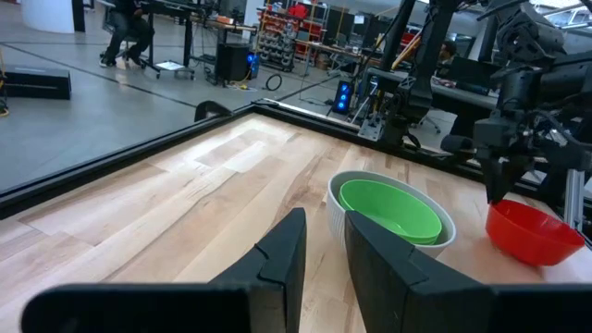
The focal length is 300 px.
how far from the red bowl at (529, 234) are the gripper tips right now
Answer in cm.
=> 43.0 centimeters.
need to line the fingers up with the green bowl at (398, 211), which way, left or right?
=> Right.
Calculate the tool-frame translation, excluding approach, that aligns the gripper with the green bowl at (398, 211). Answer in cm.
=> 12.4 centimeters right and 13.6 centimeters down.
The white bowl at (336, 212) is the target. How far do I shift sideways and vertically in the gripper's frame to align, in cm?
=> 3.2 centimeters right and 10.9 centimeters down.
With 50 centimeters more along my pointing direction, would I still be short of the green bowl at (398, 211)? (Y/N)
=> N.
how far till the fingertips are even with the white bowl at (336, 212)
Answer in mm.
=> 213 millimeters.
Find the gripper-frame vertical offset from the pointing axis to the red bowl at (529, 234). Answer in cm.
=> 16.5 centimeters down.
